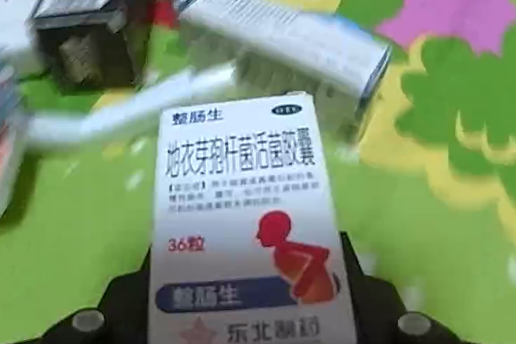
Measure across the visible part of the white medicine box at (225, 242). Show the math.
True size ~ 4.0 cm
Opposite edges: (151, 252), (337, 229)
Size in pixels = sqrt((337 - 151)**2 + (252 - 229)**2) = 187 px
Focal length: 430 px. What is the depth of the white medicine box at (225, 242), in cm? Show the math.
Depth = focal length * true size / size in pixels = 430 * 4.0 / 187 = 9.2 cm
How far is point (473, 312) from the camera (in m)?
0.112
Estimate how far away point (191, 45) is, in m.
0.154
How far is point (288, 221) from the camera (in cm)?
9.0
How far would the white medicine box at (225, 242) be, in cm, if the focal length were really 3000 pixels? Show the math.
Depth = focal length * true size / size in pixels = 3000 * 4.0 / 187 = 64.2 cm
